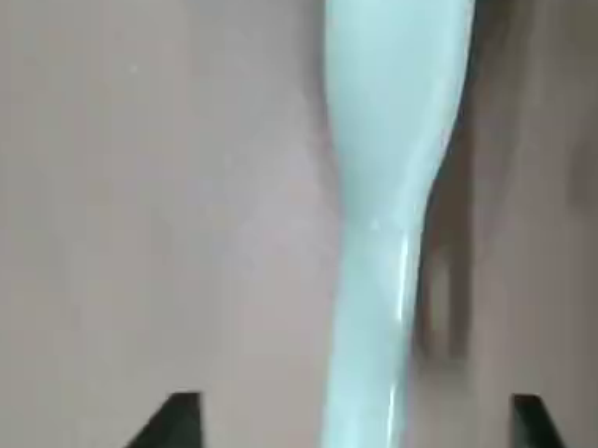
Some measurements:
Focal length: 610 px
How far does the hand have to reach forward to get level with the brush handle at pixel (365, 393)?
Still 1.9 cm.
